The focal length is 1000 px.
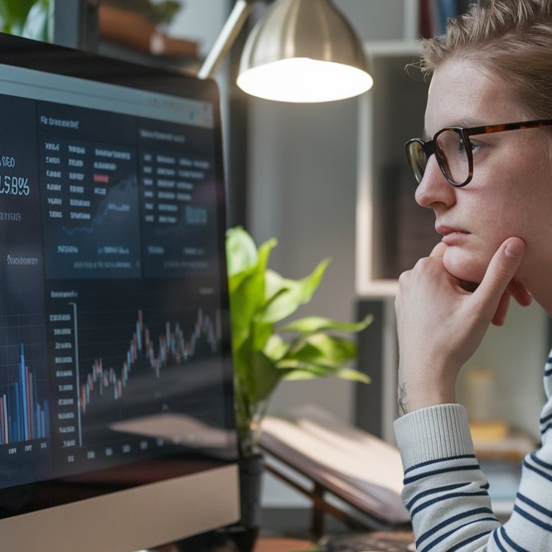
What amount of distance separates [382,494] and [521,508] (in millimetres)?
752

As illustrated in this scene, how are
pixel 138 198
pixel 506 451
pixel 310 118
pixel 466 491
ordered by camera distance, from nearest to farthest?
pixel 466 491, pixel 138 198, pixel 506 451, pixel 310 118

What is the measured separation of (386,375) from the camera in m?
2.22

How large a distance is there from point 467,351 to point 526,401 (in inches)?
54.9

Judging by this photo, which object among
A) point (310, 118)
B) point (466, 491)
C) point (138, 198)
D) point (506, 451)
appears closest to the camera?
point (466, 491)

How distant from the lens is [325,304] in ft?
7.84

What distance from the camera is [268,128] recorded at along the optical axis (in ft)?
8.02

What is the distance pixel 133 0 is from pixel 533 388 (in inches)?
48.3

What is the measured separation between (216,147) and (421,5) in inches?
44.5

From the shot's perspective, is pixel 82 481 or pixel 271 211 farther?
pixel 271 211

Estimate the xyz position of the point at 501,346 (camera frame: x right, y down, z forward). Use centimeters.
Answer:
(52, 16, 228)

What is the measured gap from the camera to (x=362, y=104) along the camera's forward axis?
6.92 ft

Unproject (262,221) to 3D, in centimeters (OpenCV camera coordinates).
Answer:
(-3, -13, 244)

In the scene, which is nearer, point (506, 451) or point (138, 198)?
point (138, 198)

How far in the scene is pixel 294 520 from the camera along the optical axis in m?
1.68

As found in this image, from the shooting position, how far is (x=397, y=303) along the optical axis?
102 cm

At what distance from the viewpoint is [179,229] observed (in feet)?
3.76

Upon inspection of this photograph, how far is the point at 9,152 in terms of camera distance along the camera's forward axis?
36.2 inches

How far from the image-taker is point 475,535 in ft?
2.65

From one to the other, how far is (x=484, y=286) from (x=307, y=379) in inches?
58.8

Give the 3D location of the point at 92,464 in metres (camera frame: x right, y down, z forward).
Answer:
(-0.18, 0.18, 0.98)

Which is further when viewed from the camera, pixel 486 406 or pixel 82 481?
pixel 486 406

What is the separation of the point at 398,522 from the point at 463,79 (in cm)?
75
